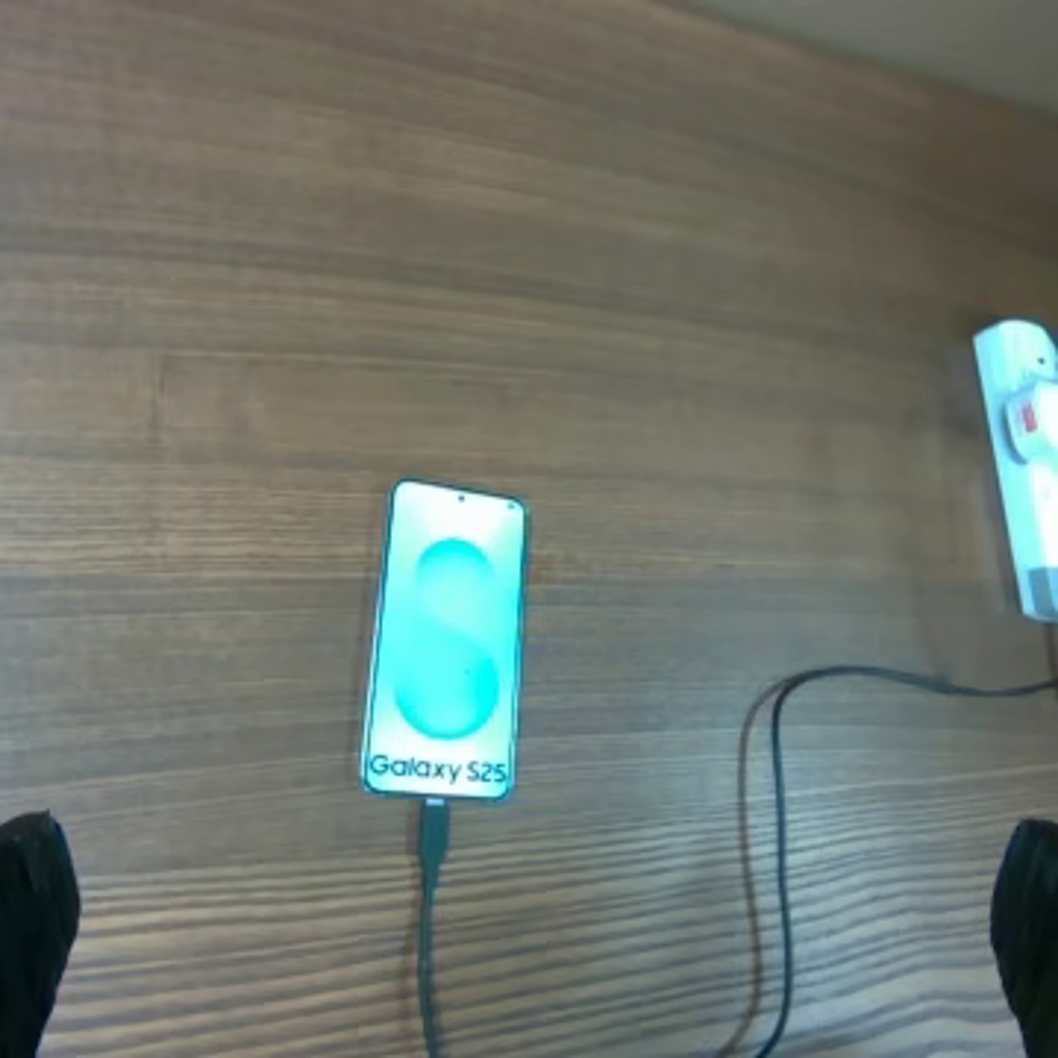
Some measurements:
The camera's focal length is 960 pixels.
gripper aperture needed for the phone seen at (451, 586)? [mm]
68
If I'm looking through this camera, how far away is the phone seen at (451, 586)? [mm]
450
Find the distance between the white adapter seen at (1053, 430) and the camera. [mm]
597
